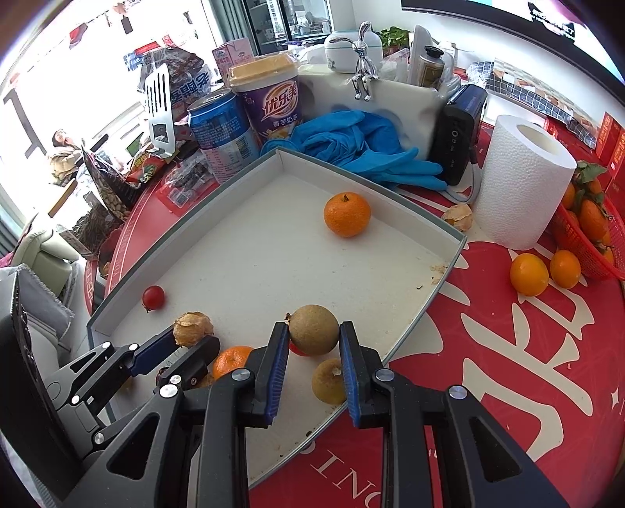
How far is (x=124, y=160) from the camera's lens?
0.403 meters

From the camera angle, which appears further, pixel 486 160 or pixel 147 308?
pixel 147 308

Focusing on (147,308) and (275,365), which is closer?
(275,365)

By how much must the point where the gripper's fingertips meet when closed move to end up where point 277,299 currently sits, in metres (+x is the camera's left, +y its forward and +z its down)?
(0.028, 0.046, -0.012)

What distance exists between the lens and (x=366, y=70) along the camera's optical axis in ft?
0.538

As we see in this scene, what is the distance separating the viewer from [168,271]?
0.690 feet

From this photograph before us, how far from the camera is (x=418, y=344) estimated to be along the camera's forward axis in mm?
144

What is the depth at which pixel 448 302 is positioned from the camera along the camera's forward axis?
0.155 meters

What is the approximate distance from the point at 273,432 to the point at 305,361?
2.10 inches

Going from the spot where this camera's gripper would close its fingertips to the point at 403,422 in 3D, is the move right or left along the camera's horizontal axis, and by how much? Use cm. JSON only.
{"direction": "right", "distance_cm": 2.3}

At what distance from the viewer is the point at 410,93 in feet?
0.528

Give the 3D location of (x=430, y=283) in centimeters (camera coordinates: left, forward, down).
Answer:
(-8.5, 16.2, 1.2)

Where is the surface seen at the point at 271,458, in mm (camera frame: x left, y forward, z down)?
(28, 116, 121)

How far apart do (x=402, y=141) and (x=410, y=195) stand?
0.057 meters

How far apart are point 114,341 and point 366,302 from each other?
252 millimetres

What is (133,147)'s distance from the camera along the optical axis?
1.409ft

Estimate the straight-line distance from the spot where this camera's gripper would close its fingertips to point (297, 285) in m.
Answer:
0.057

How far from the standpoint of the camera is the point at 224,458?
0.134 feet

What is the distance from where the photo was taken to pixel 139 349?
12.3 cm

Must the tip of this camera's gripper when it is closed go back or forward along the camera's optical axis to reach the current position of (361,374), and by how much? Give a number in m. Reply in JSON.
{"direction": "back", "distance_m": 0.052}

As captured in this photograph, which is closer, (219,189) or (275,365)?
(275,365)

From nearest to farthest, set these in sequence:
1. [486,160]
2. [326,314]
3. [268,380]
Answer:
[268,380]
[326,314]
[486,160]

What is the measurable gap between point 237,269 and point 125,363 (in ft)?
0.393

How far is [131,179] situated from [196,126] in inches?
9.52

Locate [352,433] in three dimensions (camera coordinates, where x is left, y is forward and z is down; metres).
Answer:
(-0.023, 0.121, 0.102)

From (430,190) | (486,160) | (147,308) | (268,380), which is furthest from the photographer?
(430,190)

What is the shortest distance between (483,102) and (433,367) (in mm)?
273
